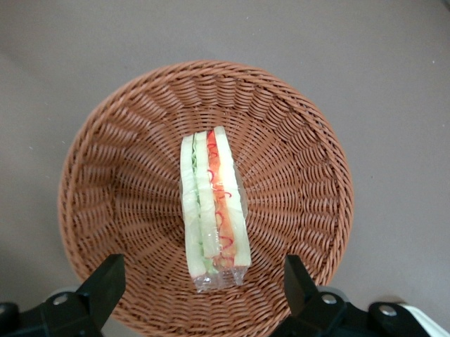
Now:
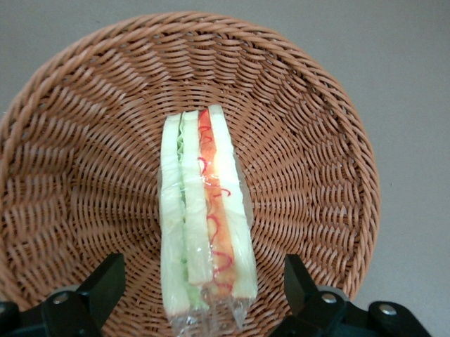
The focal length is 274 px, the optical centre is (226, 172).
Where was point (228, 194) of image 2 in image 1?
[230, 195]
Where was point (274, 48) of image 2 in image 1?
[260, 82]
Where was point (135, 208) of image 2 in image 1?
[163, 208]
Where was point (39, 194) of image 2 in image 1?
[94, 201]
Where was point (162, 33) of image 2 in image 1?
[176, 78]
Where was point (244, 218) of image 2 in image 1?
[241, 213]
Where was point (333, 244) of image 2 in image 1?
[320, 229]
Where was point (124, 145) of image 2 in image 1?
[152, 161]
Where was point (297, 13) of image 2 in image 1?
[282, 43]
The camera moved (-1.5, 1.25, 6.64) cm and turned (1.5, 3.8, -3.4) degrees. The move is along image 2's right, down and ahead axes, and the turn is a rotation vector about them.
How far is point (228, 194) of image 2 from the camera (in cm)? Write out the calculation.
Same point in image 1: (230, 195)
Lens distortion: small
With the camera's turn undone = (230, 195) rotated by (-1.5, -3.8, 3.4) degrees = (210, 202)
Shift in x = 210 - 228 = -18 px
Pixels from centre = 210 - 226 = -16 px
Depth = (focal length · move right - pixels from centre · move ahead) / shift = (274 · (-1.5) - (-16) · 6.64) / (-18) = (-411 - (-106.24)) / (-18) = -304.76 / (-18) = 16.9 cm
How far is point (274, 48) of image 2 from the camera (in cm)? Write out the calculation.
Same point in image 1: (260, 82)
Lens distortion: small
With the camera's turn undone = (260, 82) rotated by (-1.5, -3.8, 3.4) degrees = (246, 92)
Shift in y = 92 - 48 = 44 px
Pixels from centre = 92 - 172 = -80 px
Depth = (focal length · move down - pixels from centre · move ahead) / shift = (274 · 1.25 - (-80) · 6.64) / 44 = (342.5 - (-531.2)) / 44 = 873.7 / 44 = 19.9 cm
